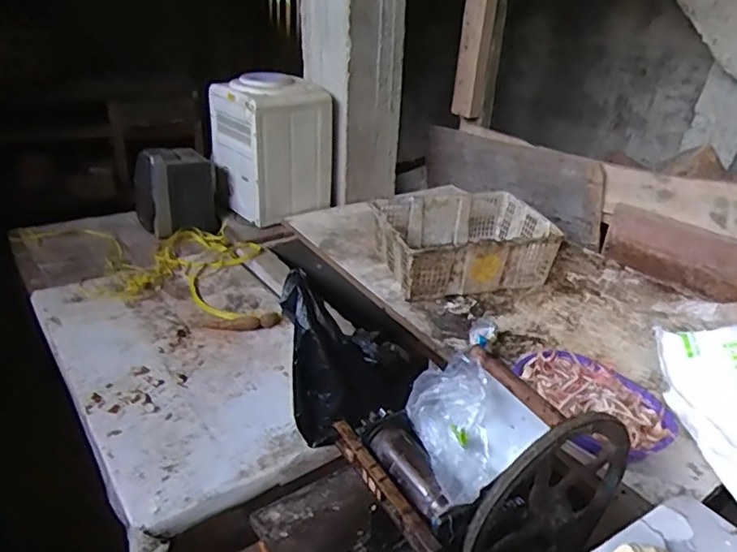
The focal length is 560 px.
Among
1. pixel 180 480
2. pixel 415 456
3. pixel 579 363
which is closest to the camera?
pixel 415 456

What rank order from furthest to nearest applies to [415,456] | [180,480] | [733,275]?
[733,275]
[180,480]
[415,456]

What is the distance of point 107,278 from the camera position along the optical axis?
154.0 centimetres

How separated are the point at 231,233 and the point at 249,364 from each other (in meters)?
0.68

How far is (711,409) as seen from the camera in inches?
41.00

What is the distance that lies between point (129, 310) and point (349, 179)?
0.89 m

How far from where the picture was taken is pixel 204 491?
972 millimetres

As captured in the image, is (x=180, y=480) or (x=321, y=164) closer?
(x=180, y=480)

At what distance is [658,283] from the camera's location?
1.64 meters

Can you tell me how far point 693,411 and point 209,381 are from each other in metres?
0.97

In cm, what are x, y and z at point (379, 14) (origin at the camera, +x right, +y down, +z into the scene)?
(3.5, -83.5, 179.9)

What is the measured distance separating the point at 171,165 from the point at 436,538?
61.39 inches

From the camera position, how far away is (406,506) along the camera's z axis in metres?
0.67

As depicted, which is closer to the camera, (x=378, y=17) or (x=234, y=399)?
(x=234, y=399)

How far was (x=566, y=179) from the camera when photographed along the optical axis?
186.7cm

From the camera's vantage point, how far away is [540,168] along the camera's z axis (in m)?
1.92

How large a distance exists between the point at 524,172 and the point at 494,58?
443mm

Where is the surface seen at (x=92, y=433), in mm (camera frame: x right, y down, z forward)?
(-531, 304, 1084)

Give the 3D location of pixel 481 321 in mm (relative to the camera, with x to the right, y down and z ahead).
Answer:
(269, 107, 1341)

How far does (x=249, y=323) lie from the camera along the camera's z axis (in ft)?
4.68

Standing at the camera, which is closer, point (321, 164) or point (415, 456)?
point (415, 456)

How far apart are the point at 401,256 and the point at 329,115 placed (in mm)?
646

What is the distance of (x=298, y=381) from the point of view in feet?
3.48
